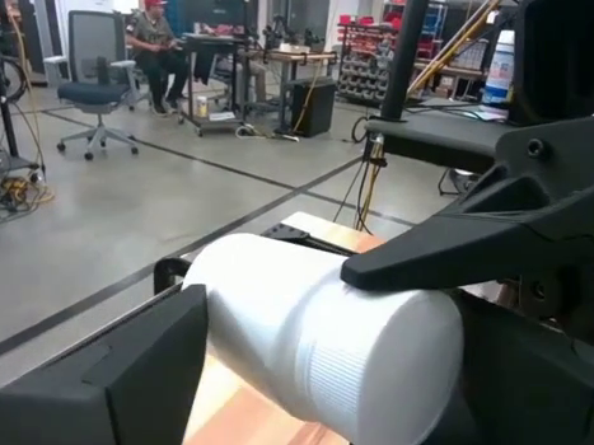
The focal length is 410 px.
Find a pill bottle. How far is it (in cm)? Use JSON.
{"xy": [316, 337], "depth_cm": 8.2}
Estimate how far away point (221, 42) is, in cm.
380.5
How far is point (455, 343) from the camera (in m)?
0.088
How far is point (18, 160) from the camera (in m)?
2.590
